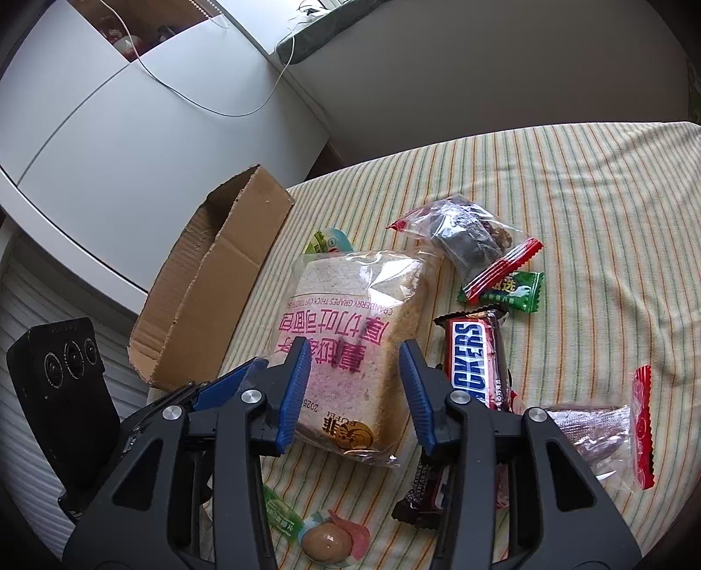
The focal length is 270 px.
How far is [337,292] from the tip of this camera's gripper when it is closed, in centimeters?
3.5

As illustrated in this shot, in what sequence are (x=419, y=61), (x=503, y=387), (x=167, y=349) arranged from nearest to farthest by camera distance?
1. (x=503, y=387)
2. (x=167, y=349)
3. (x=419, y=61)

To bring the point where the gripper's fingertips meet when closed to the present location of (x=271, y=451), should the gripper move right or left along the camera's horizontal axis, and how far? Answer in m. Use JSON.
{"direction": "left", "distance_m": 0.024}

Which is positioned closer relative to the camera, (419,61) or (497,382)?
(497,382)

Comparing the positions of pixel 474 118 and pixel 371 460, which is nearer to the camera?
pixel 371 460

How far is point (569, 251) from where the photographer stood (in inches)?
4.58

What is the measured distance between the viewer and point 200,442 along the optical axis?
6.1cm

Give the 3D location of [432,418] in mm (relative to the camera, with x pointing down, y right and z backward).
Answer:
(42, 24, -69)

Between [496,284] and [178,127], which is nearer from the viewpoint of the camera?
[496,284]

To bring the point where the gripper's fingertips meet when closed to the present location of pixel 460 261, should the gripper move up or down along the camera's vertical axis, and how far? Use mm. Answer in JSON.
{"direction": "up", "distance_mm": 45}

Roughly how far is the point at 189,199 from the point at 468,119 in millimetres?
637

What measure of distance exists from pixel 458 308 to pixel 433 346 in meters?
0.03

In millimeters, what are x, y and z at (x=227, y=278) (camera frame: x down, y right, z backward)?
(1, -117, -235)

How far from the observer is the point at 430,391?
0.263ft

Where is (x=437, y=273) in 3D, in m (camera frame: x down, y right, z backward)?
(-0.002, 0.053, -0.162)

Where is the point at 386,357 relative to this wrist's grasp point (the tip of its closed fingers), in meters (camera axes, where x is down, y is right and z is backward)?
(0.000, 0.015, 0.012)

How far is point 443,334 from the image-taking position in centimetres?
14.0

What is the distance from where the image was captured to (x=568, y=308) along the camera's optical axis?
0.10 meters

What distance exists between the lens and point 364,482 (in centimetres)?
11.3

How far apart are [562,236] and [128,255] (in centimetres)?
52.6

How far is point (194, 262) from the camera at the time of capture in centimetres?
35.5

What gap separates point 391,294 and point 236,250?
0.570 feet

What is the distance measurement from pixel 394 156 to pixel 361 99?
18.51 inches

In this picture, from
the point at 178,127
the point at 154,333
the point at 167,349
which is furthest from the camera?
the point at 178,127

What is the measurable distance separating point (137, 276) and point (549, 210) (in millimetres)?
520

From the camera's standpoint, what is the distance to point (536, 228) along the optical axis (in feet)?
0.44

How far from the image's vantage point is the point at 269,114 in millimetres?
550
